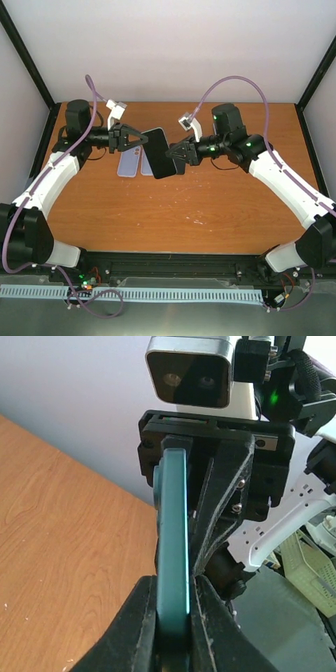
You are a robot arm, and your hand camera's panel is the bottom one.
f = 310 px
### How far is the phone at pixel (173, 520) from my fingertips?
25 millimeters

